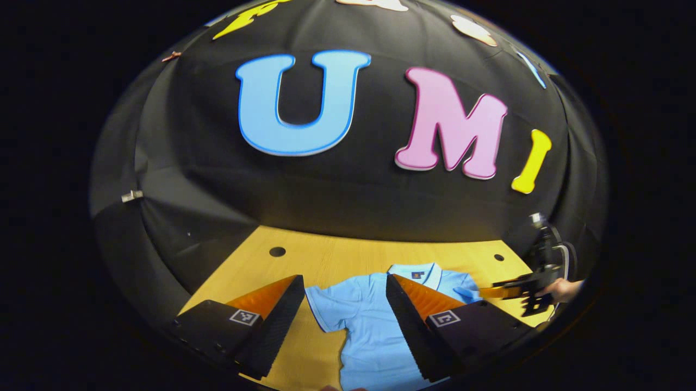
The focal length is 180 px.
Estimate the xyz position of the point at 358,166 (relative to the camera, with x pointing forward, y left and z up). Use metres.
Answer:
(0.410, -0.025, 0.089)

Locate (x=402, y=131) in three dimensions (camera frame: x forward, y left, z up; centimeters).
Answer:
(35.5, -12.4, 17.4)

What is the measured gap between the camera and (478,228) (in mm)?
512

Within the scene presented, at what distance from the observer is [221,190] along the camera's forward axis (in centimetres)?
45.6

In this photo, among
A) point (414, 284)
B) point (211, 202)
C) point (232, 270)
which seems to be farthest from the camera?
point (211, 202)

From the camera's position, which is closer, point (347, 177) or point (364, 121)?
point (364, 121)

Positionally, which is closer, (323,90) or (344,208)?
(323,90)

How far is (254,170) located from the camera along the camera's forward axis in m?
0.42

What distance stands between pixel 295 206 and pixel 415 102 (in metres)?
0.45

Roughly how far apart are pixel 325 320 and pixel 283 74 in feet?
2.02

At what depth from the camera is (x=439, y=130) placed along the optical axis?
13.34 inches

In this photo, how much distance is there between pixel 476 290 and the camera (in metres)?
0.33

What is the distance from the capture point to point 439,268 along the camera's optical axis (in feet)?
1.45

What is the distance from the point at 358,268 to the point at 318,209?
0.23 metres

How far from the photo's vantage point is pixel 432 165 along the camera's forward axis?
0.39 metres

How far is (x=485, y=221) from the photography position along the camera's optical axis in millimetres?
486

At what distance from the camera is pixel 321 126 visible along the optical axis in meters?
0.35

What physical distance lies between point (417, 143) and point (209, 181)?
624 millimetres

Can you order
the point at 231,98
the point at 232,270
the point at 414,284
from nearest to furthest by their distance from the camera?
the point at 414,284 < the point at 231,98 < the point at 232,270

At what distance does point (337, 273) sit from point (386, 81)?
0.56 m

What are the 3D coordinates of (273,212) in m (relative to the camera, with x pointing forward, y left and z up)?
(0.512, 0.234, -0.047)

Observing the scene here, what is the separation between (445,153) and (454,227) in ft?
1.02

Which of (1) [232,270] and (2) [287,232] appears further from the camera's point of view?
(2) [287,232]
